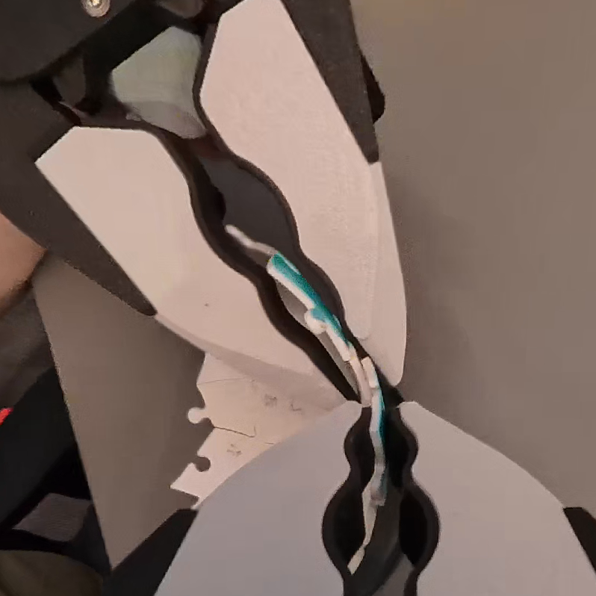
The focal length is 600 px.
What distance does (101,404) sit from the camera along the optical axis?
0.967 ft

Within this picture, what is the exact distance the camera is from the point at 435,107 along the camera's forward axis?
0.228 m

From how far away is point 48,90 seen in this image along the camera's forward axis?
0.159m

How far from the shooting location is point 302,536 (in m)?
0.085

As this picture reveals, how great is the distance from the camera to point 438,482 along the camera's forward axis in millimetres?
94

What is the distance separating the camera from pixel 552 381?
0.526ft

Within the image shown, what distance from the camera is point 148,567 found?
8.2cm

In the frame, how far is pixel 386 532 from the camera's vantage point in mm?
168
